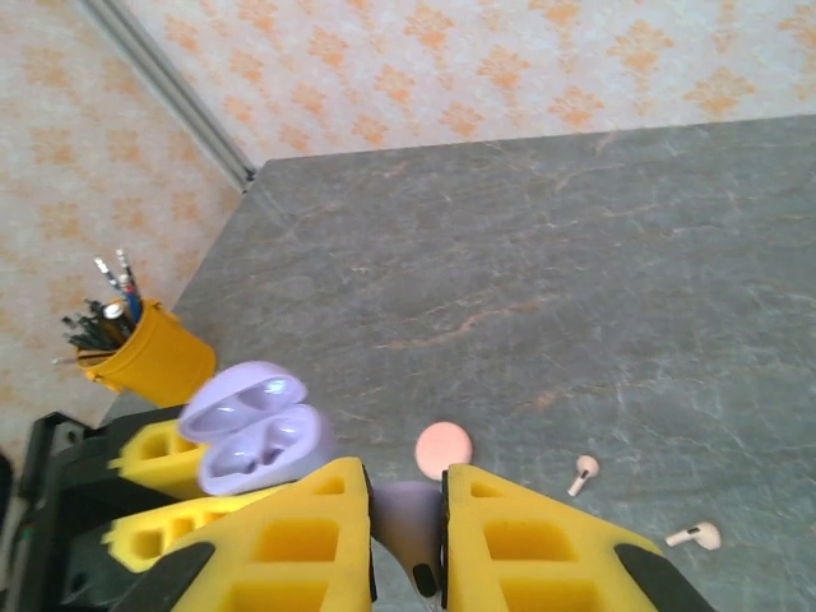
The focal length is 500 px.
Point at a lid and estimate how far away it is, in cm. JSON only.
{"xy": [253, 389], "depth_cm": 17.6}
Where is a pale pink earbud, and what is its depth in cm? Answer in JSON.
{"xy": [704, 532], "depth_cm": 32.7}
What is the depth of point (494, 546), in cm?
7.0
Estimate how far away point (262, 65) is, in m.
0.682
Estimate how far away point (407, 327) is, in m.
0.532
